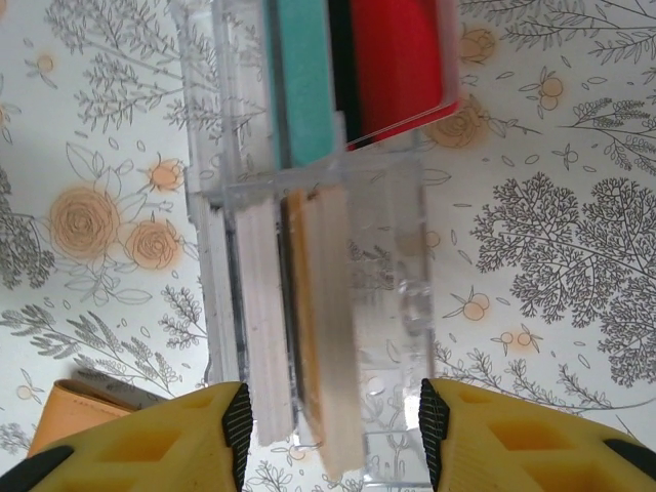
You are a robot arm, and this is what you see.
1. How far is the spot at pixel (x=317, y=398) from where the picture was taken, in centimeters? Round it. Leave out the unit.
12
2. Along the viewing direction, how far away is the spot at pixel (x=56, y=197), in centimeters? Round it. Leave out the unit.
22
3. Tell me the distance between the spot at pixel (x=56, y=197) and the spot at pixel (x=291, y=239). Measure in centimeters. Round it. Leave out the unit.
17
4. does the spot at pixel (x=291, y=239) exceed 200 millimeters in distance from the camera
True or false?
false
